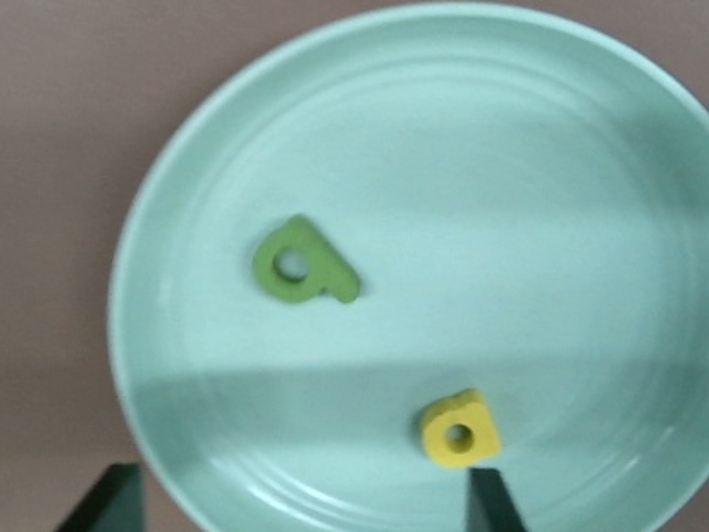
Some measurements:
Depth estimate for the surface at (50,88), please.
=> 7.8 in
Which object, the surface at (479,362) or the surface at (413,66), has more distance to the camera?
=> the surface at (479,362)
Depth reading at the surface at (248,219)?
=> 8.1 in
